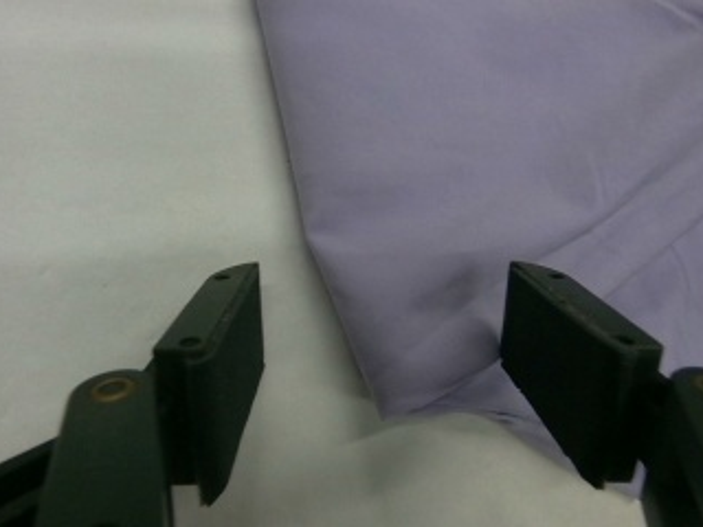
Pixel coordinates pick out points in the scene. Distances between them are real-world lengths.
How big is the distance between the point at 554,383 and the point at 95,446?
67 mm

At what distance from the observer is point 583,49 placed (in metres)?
0.139

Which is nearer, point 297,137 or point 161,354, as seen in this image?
point 161,354

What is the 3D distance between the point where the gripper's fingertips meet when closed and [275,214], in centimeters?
3.4

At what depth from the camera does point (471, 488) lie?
11.8 cm

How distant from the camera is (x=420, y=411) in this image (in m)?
0.118

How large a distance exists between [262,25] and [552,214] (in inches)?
3.47

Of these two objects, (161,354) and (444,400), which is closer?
(161,354)

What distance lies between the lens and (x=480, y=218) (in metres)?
0.103

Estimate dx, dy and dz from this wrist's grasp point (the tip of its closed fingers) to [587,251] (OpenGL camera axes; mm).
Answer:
(48, 9, -4)

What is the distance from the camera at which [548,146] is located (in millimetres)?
119

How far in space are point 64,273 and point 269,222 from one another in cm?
4.5

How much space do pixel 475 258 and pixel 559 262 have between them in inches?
1.00

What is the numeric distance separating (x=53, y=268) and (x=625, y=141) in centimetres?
14.0

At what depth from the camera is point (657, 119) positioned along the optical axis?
0.429 ft

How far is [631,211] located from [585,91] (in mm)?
36

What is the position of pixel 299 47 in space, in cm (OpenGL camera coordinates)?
(-1.1, 4.8, -10.5)

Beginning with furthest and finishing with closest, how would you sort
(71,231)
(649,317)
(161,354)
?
(649,317) > (71,231) > (161,354)

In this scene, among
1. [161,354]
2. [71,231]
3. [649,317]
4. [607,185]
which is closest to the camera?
[161,354]

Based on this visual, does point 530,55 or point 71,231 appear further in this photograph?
point 530,55

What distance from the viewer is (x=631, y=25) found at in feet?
0.486

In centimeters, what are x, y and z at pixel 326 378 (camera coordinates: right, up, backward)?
(-0.6, -2.7, -11.1)

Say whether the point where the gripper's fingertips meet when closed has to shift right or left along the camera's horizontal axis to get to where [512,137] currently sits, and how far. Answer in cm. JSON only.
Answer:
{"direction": "right", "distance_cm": 3.1}

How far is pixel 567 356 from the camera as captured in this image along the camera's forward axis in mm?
75

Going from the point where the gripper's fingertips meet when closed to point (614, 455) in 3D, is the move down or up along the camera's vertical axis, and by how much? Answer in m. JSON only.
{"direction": "down", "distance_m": 0.021}

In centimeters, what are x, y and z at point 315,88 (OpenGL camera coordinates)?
(-0.8, 3.8, -10.3)

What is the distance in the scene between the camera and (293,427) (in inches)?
4.14
